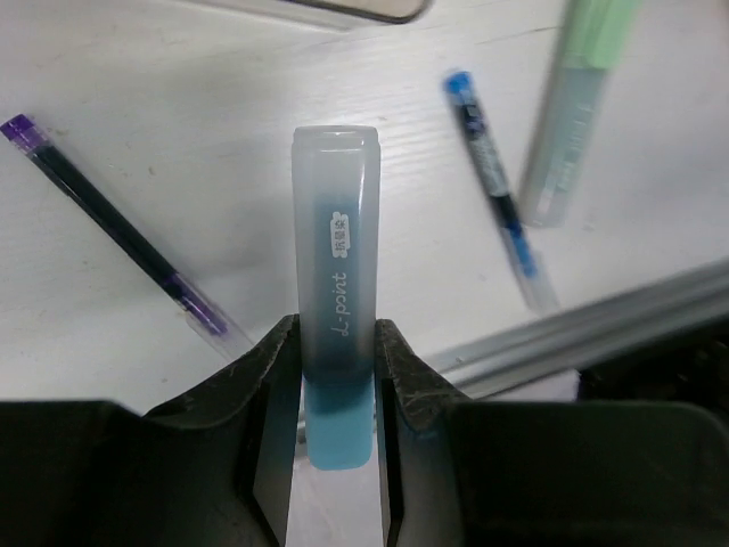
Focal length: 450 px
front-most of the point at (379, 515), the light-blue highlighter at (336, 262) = light-blue highlighter at (336, 262)
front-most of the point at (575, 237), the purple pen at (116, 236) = purple pen at (116, 236)
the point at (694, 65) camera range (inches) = 8.5
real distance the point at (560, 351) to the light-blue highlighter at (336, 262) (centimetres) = 21.9
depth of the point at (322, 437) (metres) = 0.150
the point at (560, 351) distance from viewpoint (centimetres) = 28.5
